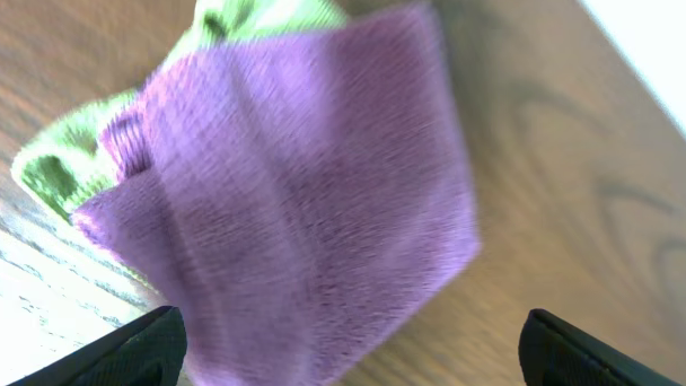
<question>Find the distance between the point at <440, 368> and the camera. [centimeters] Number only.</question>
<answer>23.1</answer>
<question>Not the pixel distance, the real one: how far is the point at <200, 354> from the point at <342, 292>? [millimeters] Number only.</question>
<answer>57</answer>
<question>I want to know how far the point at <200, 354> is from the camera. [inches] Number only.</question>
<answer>5.2</answer>
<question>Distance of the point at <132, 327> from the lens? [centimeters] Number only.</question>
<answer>7.9</answer>
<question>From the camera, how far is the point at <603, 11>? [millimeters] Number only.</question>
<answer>265</answer>
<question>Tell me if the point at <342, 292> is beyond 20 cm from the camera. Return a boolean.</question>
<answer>false</answer>
